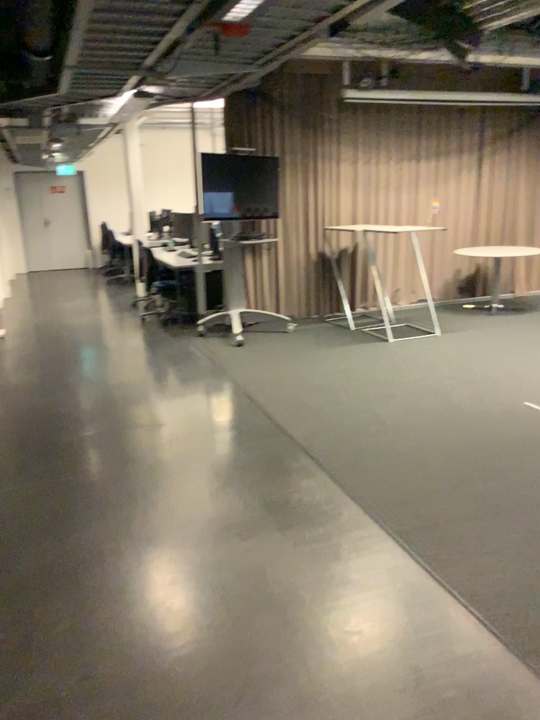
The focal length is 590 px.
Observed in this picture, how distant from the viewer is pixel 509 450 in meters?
3.48

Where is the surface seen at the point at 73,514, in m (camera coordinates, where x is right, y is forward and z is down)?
(-0.97, 2.93, 0.80)

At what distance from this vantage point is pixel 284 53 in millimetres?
2867

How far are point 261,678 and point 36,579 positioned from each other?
3.53 ft

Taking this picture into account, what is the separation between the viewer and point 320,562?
2.51 meters

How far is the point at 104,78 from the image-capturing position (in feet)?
9.87

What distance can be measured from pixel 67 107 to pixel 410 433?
10.1ft

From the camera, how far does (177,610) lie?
88.0 inches

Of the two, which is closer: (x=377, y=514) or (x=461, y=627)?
(x=461, y=627)

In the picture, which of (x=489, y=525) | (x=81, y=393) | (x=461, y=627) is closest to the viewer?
(x=461, y=627)

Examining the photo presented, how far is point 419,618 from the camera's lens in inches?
84.5

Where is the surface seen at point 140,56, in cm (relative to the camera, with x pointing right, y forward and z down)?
(-56, 261, -130)

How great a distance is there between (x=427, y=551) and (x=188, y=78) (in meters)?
2.66

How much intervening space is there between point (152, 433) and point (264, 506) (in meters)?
1.22

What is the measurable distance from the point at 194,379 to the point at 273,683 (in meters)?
3.23

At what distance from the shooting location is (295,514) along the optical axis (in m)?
2.89

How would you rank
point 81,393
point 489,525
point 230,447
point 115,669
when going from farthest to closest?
point 81,393
point 230,447
point 489,525
point 115,669

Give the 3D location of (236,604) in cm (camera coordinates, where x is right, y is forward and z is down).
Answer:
(-12, 226, 96)

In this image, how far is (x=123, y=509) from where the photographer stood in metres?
2.97

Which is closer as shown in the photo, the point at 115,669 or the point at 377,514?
the point at 115,669

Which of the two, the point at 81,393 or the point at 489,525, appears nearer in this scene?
the point at 489,525

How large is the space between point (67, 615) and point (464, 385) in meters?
3.38

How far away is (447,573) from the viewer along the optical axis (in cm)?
239
